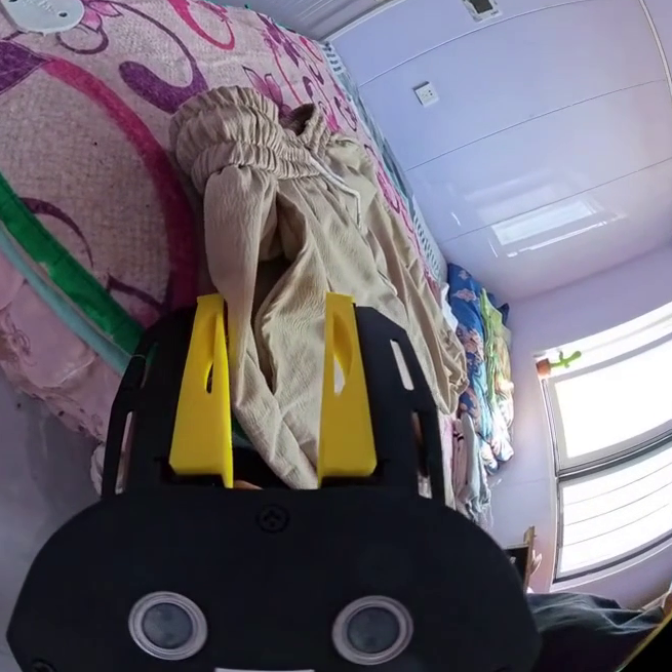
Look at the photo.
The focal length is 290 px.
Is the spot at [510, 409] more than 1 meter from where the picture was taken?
Yes
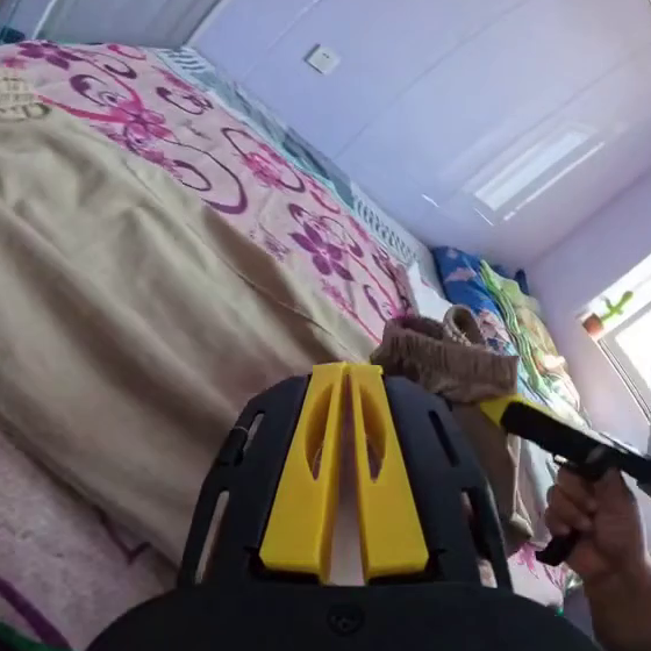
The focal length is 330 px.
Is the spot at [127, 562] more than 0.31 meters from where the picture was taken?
No
